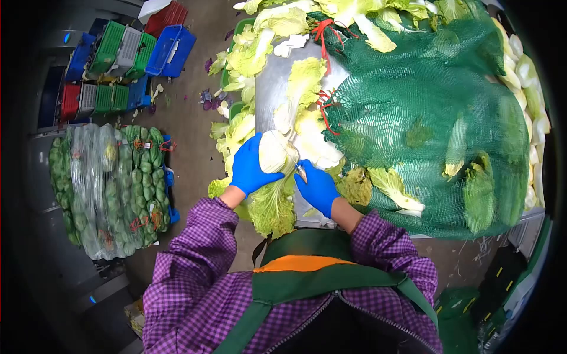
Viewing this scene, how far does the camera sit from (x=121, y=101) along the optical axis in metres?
1.550

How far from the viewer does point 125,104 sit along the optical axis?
1.638 meters

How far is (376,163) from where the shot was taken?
37.6 centimetres

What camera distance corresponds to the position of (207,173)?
5.135 ft

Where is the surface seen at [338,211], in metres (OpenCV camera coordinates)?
(0.118, 0.076, 0.354)

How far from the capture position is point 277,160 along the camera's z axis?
43.2 centimetres

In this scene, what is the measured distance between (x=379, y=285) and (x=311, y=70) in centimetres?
49.0

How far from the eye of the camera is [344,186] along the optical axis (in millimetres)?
445

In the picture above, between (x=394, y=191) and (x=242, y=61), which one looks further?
(x=242, y=61)

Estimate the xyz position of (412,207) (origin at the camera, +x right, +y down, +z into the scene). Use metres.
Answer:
(0.357, 0.089, 0.393)

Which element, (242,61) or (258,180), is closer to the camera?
(258,180)

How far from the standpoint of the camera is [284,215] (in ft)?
1.708

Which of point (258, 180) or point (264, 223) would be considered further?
point (264, 223)

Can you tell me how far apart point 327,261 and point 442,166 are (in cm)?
42.5

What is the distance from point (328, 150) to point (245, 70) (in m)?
0.358

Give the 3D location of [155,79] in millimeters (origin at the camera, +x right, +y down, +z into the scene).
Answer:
(-1574, -1191, 1624)

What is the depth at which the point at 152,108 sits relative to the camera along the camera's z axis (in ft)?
5.537

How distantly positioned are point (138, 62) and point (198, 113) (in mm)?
1081

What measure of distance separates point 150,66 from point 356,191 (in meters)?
2.131

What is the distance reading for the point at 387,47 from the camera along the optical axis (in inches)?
13.28

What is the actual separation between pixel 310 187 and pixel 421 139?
1.063ft
